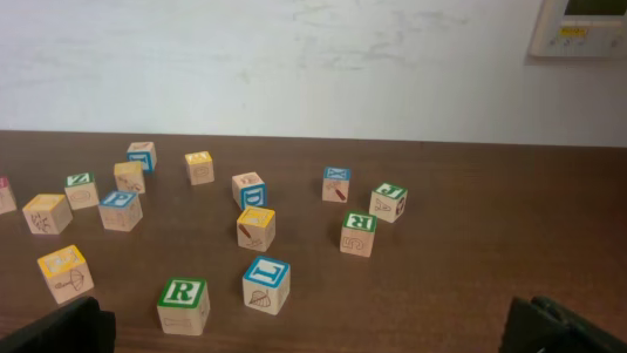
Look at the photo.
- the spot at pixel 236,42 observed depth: 57.8 cm.
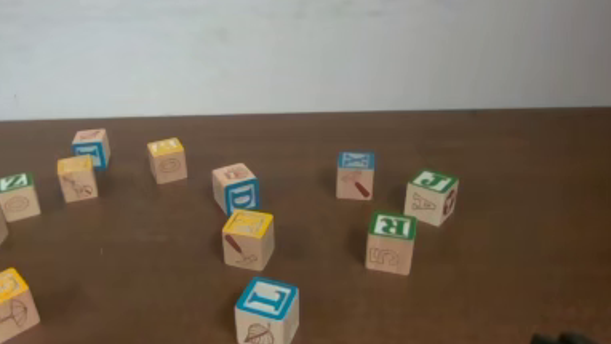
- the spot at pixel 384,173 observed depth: 52.3 cm.
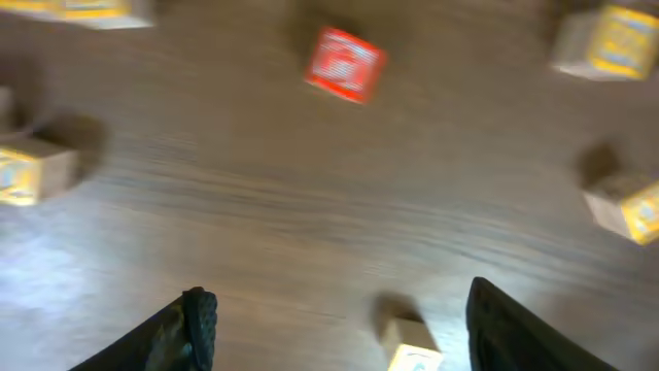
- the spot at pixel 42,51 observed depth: 20.4 cm.
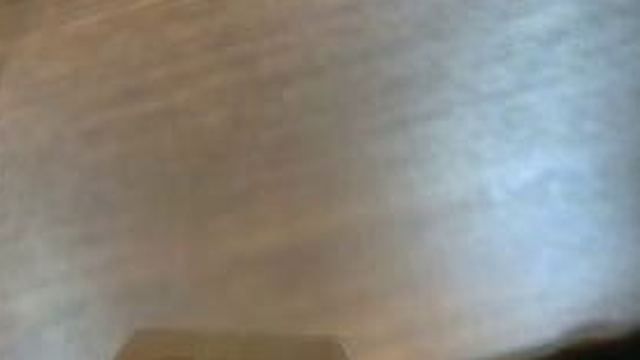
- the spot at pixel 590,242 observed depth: 27.0 cm.
